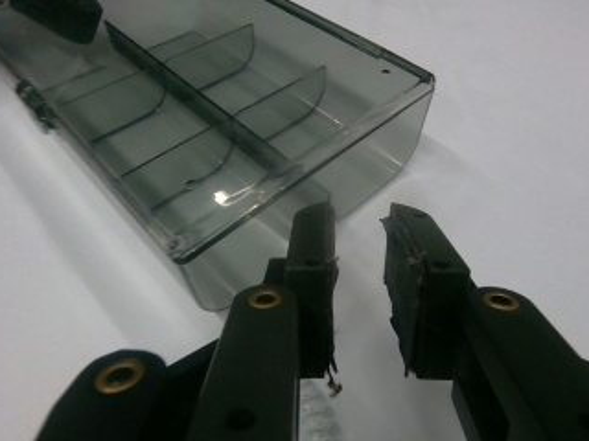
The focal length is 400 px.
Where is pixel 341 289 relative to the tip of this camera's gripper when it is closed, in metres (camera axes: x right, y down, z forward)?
(0.003, 0.019, 0.044)

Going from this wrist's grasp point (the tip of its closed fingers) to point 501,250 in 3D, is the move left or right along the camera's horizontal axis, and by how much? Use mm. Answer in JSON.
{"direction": "right", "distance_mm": 73}

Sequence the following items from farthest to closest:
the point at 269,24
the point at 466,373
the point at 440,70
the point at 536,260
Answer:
the point at 440,70 → the point at 269,24 → the point at 536,260 → the point at 466,373

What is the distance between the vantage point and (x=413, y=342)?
0.078m

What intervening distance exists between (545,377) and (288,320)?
0.039m

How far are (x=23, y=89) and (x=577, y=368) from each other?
0.191 meters

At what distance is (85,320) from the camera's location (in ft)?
0.495

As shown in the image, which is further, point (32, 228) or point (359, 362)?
point (32, 228)

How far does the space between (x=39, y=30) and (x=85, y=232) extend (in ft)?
0.384

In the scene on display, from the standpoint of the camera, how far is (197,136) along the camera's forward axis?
0.203m

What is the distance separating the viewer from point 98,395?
5.6cm

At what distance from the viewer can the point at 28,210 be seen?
184 mm

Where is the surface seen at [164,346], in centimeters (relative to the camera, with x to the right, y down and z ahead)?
(-4.6, 4.5, 14.4)

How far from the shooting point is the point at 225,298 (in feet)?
0.457

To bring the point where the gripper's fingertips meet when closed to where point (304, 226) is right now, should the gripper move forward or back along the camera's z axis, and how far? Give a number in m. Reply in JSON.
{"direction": "back", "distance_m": 0.020}

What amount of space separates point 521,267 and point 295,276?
0.415 ft

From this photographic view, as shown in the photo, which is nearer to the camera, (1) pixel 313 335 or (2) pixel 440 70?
(1) pixel 313 335

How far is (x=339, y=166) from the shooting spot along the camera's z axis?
0.140m

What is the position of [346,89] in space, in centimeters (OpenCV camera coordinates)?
(2.6, -6.5, 19.8)

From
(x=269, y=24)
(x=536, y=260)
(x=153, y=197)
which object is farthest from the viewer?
(x=269, y=24)

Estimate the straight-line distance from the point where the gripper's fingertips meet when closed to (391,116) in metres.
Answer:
0.063

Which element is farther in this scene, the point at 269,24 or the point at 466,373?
the point at 269,24

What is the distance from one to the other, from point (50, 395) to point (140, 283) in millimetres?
46

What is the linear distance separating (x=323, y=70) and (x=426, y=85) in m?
0.061

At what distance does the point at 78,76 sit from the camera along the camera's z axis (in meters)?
0.237

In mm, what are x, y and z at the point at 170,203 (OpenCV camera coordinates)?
(-55, -8, 180)

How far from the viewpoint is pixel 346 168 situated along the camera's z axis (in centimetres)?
14.5
